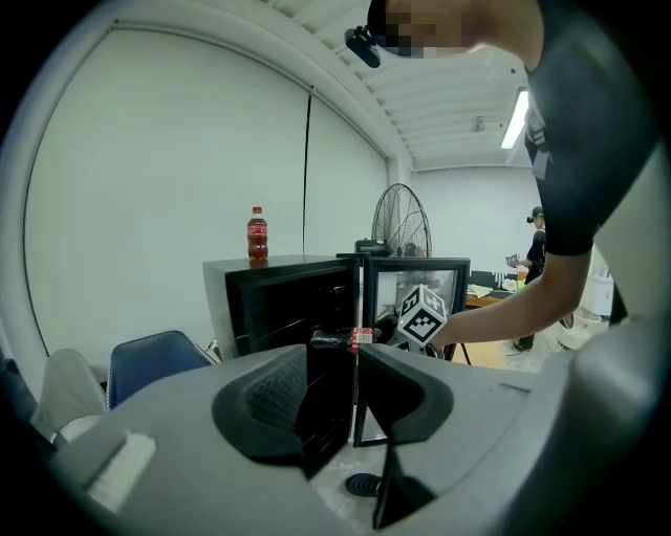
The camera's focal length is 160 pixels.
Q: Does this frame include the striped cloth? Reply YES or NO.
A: NO.
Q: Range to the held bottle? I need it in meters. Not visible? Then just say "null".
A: Approximately 0.33 m.
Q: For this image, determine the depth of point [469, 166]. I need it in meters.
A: Approximately 2.22 m.
